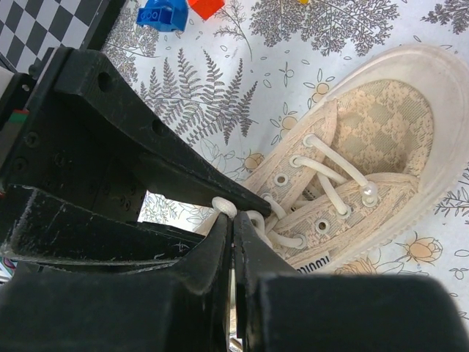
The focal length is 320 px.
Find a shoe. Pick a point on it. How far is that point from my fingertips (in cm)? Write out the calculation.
Where the fingertips would meet: pixel (233, 218), depth ≈ 14.9 cm
Shoe: pixel (373, 196), depth ≈ 17.6 cm
Forward = object depth - fingertip depth = 17.6 - 14.9 = 2.7 cm
Right of the fingertips ≈ 7.8 cm
Down from the fingertips ≈ -0.9 cm
Straight-line distance = sqrt(forward^2 + right^2 + down^2) = sqrt(2.7^2 + 7.8^2 + (-0.9)^2) = 8.3 cm
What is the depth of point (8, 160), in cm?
10.1
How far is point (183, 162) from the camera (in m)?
0.148
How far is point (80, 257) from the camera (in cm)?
11.3
